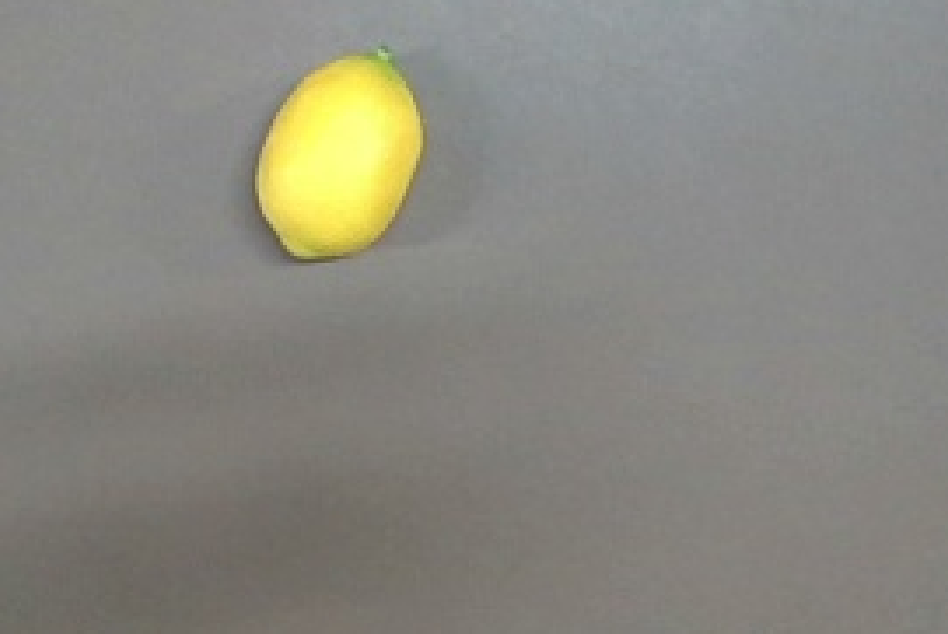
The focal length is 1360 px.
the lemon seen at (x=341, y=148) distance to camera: 538 mm.
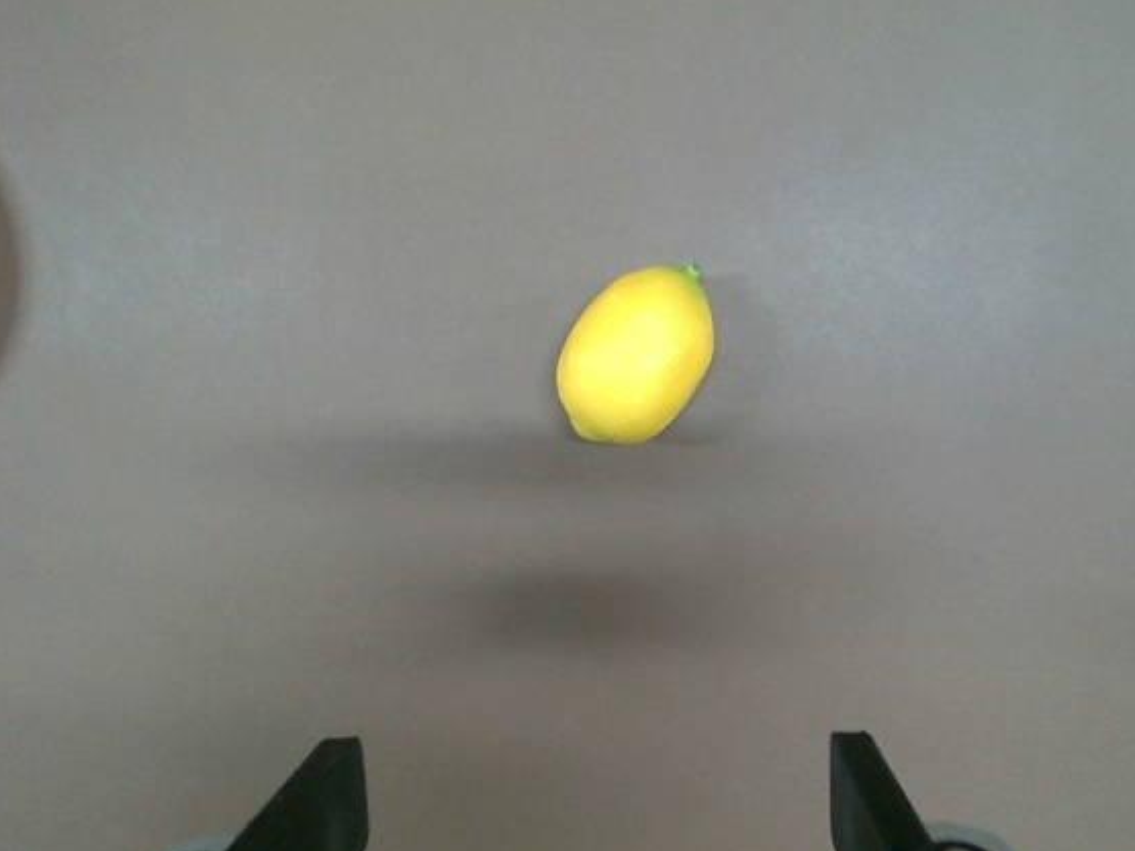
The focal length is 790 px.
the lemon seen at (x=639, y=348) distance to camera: 338 mm.
